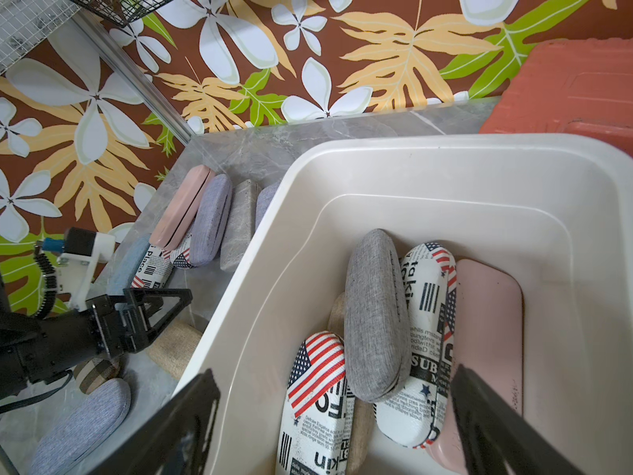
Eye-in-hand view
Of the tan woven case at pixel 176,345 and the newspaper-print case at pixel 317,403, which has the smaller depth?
the newspaper-print case
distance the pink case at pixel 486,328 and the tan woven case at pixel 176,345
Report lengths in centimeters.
approx. 39.4 cm
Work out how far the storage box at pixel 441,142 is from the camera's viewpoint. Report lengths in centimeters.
approx. 18.9 cm
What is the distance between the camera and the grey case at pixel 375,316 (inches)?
approx. 8.2 in
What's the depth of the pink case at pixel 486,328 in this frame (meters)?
approx. 0.234 m
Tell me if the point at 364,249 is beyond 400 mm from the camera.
no
